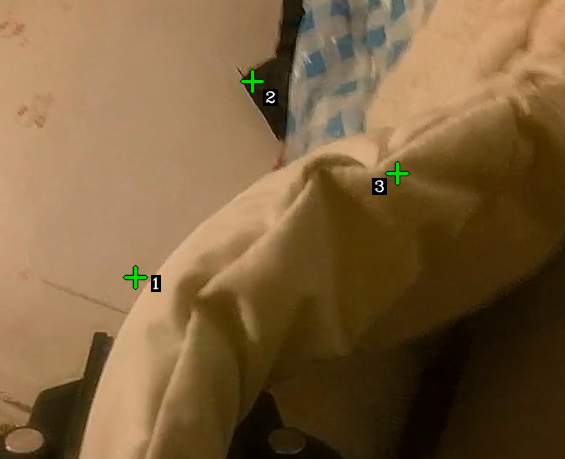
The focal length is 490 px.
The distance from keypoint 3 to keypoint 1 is 106.4 cm.
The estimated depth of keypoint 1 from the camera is 109.1 cm.
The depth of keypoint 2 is 118.8 cm.
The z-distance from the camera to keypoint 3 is 9.9 cm.
